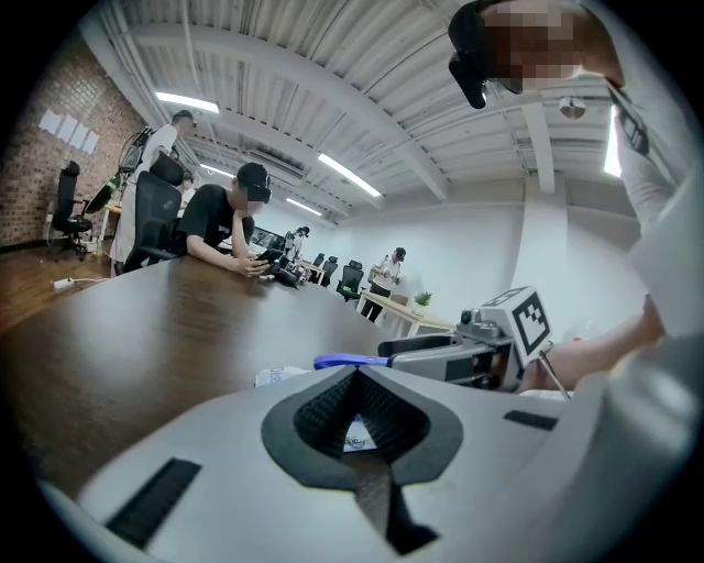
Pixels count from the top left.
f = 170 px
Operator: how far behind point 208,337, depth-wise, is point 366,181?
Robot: Point 366,181 is more remote from the camera than point 208,337 by 2.27 m.
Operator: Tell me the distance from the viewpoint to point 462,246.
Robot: In camera coordinates, point 462,246 has a depth of 2.16 m.
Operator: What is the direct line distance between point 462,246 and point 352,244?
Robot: The distance of point 462,246 from point 352,244 is about 2.87 m.
